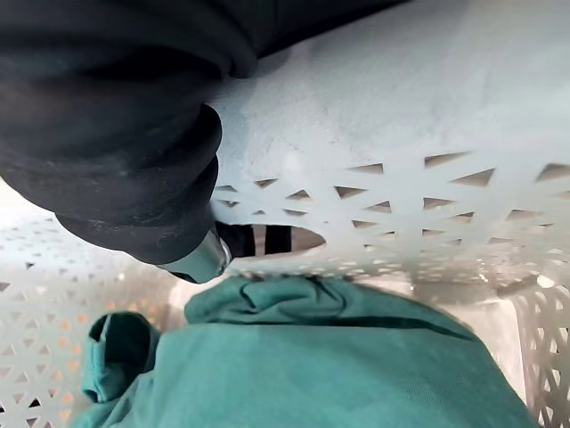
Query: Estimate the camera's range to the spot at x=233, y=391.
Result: 12.9 centimeters
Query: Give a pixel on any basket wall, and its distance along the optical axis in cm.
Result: x=402, y=178, 7.3 centimeters
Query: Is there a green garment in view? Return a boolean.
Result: True
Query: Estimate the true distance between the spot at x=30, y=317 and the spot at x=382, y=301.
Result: 22.5 centimeters
